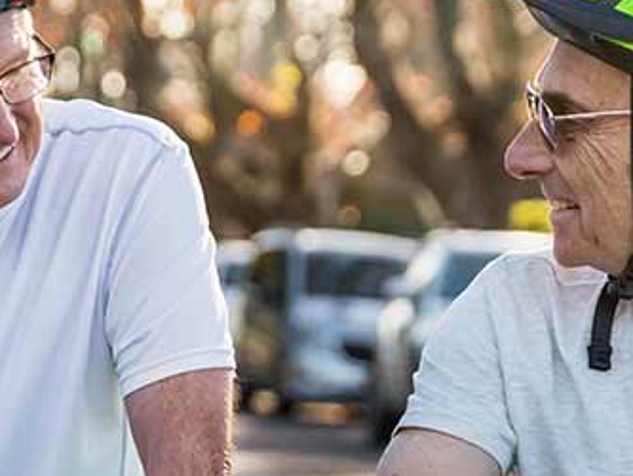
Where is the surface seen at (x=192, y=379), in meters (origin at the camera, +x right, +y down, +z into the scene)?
(-0.14, 0.16, 3.95)

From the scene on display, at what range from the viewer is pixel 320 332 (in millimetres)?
32692

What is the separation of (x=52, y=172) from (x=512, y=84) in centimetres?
3476

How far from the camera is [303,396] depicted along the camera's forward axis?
108 ft

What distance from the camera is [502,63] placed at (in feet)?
128

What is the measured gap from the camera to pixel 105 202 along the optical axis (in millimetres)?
4025

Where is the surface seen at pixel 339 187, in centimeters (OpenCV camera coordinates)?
(43, -97, 6720)

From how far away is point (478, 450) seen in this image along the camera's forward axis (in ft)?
11.7

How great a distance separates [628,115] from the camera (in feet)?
11.5

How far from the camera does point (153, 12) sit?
54.4m

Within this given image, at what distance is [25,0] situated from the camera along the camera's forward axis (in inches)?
153

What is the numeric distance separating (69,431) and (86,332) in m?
0.12

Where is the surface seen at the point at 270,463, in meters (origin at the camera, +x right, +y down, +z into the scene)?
(-0.33, 1.64, 25.35)

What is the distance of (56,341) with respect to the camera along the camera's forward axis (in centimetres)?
395
